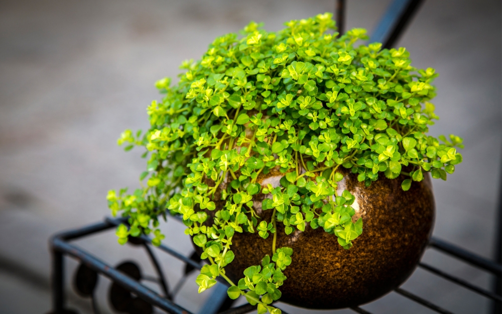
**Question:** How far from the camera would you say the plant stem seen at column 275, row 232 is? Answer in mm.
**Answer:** 498 mm

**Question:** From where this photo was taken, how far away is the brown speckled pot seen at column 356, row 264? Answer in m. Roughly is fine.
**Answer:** 0.50 m

